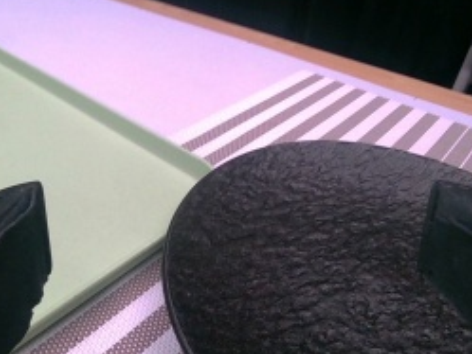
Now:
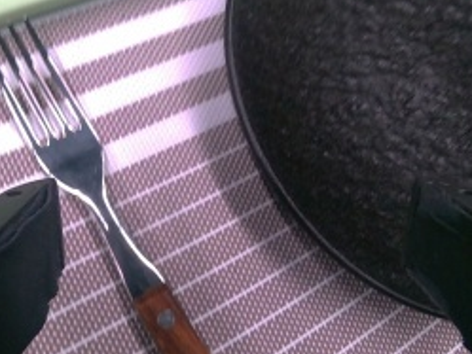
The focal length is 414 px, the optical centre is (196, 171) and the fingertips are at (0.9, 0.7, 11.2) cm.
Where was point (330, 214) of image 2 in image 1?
out of view
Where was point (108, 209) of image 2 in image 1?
out of view
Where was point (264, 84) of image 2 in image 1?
[224, 350]
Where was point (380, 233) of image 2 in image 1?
out of view
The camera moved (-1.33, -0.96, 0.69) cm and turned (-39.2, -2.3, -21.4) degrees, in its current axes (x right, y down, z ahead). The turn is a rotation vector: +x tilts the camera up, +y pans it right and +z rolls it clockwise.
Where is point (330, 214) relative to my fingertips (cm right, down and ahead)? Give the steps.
Match in image 1: out of view, so can't triangulate
Depth ~ 14.9 cm
Right of the camera = (x - centre x) * depth / focal length = (330 - 196) * 14.9 / 414 = 4.8 cm
Down from the camera = (y - centre y) * depth / focal length = (214 - 171) * 14.9 / 414 = 1.5 cm
From the fingertips = (right, down, depth) - fingertips = (4.8, 1.5, 14.9) - (0.9, 0.7, 11.2) = (3.9, 0.8, 3.7) cm
If I closed now, would that point be between the fingertips? no
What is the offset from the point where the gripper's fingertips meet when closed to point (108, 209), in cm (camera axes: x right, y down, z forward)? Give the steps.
Match in image 1: out of view, so can't triangulate
Depth ~ 15.2 cm
Right of the camera = (x - centre x) * depth / focal length = (108 - 196) * 15.2 / 414 = -3.2 cm
Down from the camera = (y - centre y) * depth / focal length = (209 - 171) * 15.2 / 414 = 1.4 cm
From the fingertips = (right, down, depth) - fingertips = (-3.2, 1.4, 15.2) - (0.9, 0.7, 11.2) = (-4.1, 0.7, 4.0) cm
If I closed now, would that point be between the fingertips? no
